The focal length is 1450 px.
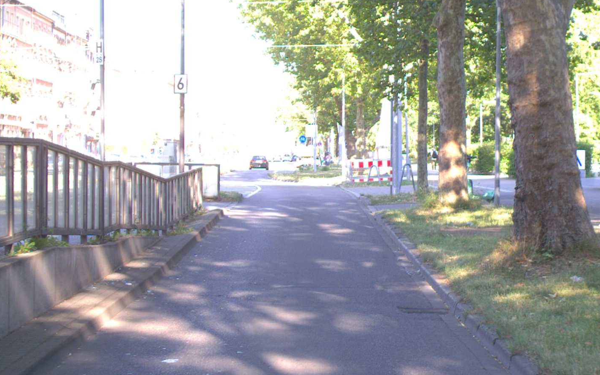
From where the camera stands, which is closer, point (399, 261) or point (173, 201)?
point (399, 261)

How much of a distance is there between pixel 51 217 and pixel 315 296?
12.8 ft

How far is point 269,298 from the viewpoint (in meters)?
15.7

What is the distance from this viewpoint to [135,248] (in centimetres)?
1766

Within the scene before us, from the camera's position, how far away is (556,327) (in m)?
12.1

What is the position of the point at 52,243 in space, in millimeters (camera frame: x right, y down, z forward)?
(-2133, 474, 12561)

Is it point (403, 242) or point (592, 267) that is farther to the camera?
point (403, 242)

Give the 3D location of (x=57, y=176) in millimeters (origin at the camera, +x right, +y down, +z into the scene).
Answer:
(-2213, -101, 13316)

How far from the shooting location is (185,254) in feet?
65.6

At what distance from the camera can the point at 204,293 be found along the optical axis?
16.2m

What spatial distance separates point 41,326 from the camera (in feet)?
38.2

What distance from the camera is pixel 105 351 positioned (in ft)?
37.1

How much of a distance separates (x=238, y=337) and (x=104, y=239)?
5.86 m

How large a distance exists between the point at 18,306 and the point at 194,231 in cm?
1391

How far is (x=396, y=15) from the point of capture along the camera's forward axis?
37.9 m

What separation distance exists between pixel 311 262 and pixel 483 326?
735cm

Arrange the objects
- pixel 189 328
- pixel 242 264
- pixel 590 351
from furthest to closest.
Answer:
pixel 242 264 → pixel 189 328 → pixel 590 351

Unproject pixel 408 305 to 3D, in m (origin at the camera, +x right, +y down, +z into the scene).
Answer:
(1.15, 1.24, 15.43)

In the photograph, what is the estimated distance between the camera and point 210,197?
31274 mm

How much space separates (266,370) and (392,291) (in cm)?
642

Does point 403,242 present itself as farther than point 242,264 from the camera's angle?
Yes

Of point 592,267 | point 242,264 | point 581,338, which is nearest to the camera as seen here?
point 581,338

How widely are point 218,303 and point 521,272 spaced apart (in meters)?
3.49
